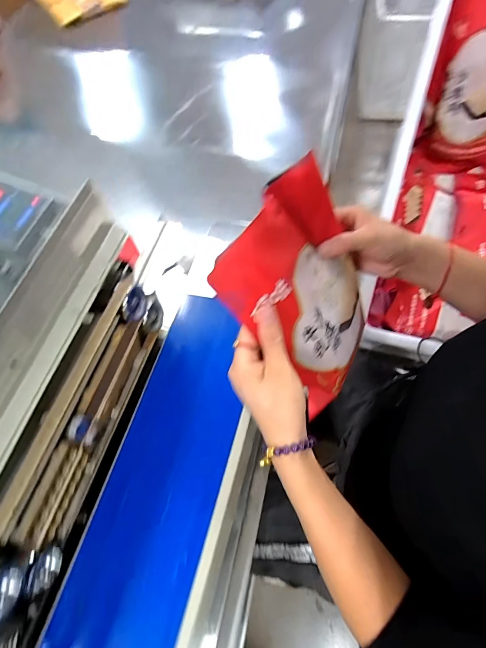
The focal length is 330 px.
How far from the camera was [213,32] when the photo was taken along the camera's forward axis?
1712mm

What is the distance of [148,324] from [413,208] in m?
0.59

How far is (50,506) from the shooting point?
323mm

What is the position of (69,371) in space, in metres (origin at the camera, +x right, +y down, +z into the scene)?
(-0.183, 0.058, 0.359)

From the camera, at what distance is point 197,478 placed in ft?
1.26

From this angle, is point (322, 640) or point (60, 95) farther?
point (60, 95)

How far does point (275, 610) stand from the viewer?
71.4 cm

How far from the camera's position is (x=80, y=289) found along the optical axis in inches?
14.39

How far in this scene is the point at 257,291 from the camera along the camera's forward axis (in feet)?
1.00

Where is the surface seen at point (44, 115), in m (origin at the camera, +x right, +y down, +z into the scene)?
(-0.707, -0.711, 1.427)

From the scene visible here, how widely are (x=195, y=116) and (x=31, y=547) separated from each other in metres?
1.14

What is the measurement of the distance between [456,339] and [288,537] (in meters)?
0.39

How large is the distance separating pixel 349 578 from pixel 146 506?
236 mm

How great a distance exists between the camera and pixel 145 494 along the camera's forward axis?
0.37 m

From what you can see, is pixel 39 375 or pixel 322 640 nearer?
pixel 39 375

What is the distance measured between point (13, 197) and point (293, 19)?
6.443ft

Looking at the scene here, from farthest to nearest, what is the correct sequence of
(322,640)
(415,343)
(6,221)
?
(322,640), (415,343), (6,221)

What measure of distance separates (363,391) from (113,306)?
1.405 ft

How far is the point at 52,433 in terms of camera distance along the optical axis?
1.077ft

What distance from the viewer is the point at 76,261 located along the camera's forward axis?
0.38m

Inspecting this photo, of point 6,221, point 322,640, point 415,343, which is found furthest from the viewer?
point 322,640

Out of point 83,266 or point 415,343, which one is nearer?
point 83,266

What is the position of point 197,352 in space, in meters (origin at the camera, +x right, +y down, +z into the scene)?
(-0.062, 0.050, 0.470)
